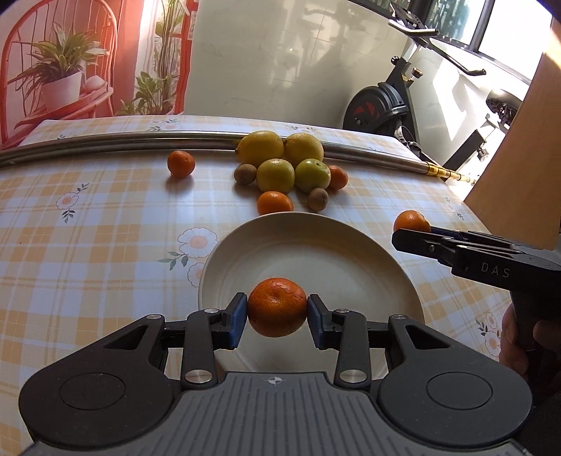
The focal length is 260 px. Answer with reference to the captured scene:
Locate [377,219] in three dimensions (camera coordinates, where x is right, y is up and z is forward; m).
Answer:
(0.141, 0.026, 0.345)

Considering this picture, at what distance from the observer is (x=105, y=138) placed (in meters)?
0.299

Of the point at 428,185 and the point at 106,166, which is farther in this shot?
the point at 428,185

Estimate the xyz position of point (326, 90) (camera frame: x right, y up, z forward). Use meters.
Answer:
(0.313, 0.902, 1.411)

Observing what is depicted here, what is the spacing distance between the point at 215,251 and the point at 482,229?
0.534 m

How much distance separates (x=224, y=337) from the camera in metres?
0.098

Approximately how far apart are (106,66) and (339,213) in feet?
2.628

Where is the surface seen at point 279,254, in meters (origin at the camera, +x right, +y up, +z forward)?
(0.004, -0.016, 0.253)

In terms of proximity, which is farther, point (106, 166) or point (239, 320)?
point (106, 166)

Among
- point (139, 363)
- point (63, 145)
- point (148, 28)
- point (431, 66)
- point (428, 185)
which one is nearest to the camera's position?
point (139, 363)

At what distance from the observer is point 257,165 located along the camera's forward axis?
1.102ft

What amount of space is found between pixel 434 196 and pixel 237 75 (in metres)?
1.210

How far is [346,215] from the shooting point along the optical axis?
1.094 feet

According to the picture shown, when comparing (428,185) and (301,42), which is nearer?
(428,185)

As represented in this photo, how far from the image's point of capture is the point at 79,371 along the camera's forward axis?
5.1 cm

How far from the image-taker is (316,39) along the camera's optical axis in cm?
115.2

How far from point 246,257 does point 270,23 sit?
138.6 centimetres

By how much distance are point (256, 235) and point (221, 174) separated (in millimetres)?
131

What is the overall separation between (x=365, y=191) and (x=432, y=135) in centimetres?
116.1

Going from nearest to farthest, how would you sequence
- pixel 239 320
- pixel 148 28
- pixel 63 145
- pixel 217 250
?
1. pixel 239 320
2. pixel 217 250
3. pixel 63 145
4. pixel 148 28

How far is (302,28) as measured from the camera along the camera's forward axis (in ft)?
3.574

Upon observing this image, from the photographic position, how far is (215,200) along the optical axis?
0.294 m

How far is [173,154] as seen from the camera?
0.289m
